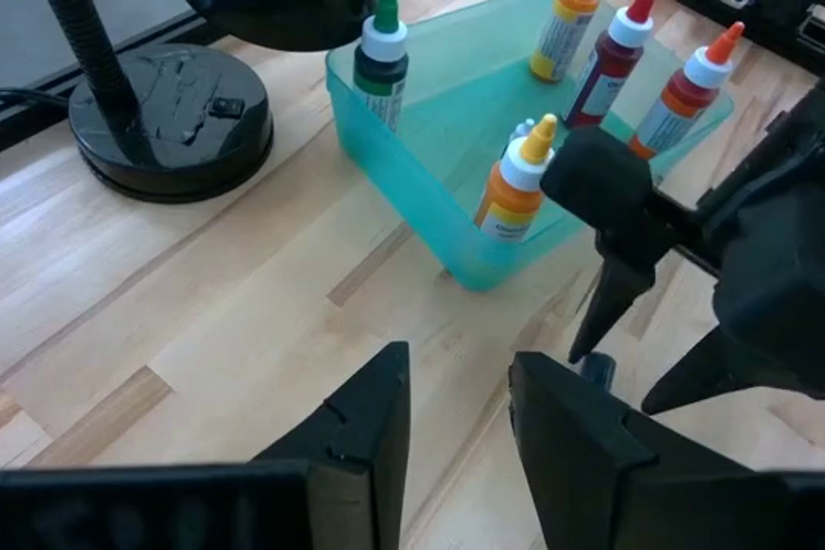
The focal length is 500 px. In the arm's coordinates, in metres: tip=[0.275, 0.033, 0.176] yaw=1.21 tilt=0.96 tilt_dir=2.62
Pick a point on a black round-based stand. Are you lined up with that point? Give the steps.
Black round-based stand: at (171, 118)
Where the gripper would land if it went straight down: (368, 504)
Gap right in the picture ≈ -0.146 m
Gap up in the picture ≈ 0.221 m
Picture right, in the arm's axes = (cos(yaw), sin(yaw)) = (cos(1.21), sin(1.21)) = (0.353, 0.936)
Picture up, in the arm's axes = (-sin(yaw), cos(yaw)) = (-0.936, 0.353)
Move = gap right * picture right + gap up * picture up = -0.146 * (0.353, 0.936) + 0.221 * (-0.936, 0.353) = (-0.258, -0.059) m
New position = tip + move = (0.275, 0.033) + (-0.258, -0.059) = (0.017, -0.026) m
Distance to move = sqrt((-0.258)^2 + (-0.059)^2) = 0.265 m
Lined up (within 0.02 m)? 0.265 >= 0.02, so no
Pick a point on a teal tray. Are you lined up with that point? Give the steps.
Teal tray: at (385, 145)
Where the gripper would land if it went straight down: (368, 504)
Gap right in the picture ≈ -0.009 m, after correcting for the viewing angle (in raw pixels, the point is right of the landing spot)
Gap up in the picture ≈ 0.196 m
Picture right, in the arm's axes = (cos(yaw), sin(yaw)) = (cos(1.21), sin(1.21)) = (0.353, 0.936)
Picture up, in the arm's axes = (-sin(yaw), cos(yaw)) = (-0.936, 0.353)
Move = gap right * picture right + gap up * picture up = -0.009 * (0.353, 0.936) + 0.196 * (-0.936, 0.353) = (-0.187, 0.061) m
New position = tip + move = (0.275, 0.033) + (-0.187, 0.061) = (0.088, 0.094) m
Distance to move = sqrt((-0.187)^2 + 0.061^2) = 0.197 m
Lined up (within 0.02 m)? 0.197 >= 0.02, so no
